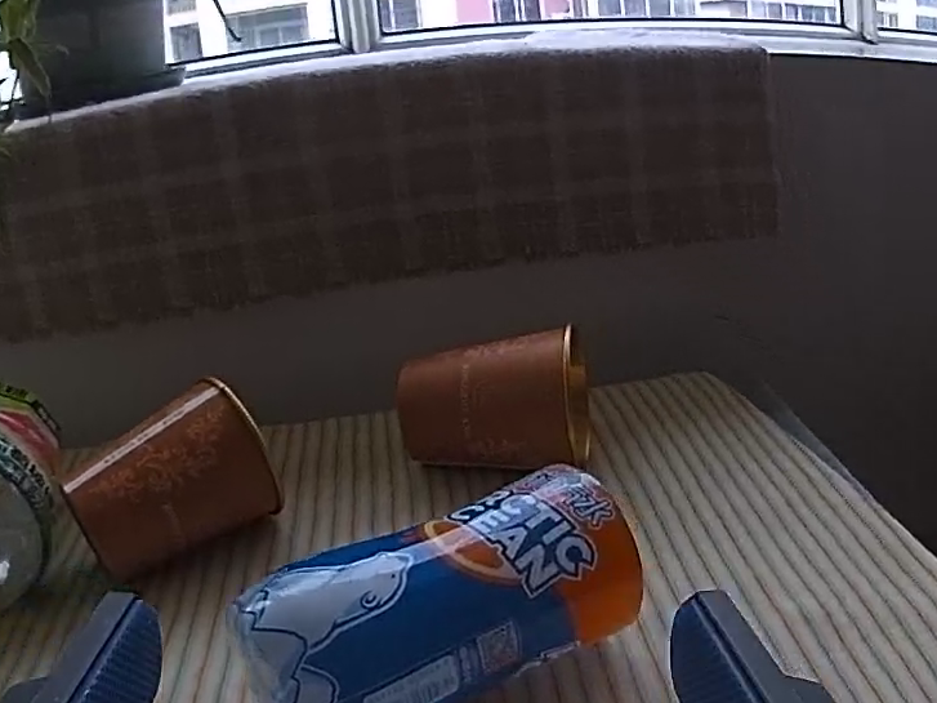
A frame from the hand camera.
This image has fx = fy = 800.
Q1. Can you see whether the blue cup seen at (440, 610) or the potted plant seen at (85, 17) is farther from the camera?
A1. The potted plant

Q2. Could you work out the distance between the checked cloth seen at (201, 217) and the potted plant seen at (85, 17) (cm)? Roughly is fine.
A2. 22 cm

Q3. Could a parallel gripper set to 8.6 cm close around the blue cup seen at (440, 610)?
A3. Yep

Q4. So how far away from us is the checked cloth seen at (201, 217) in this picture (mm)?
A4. 442 mm

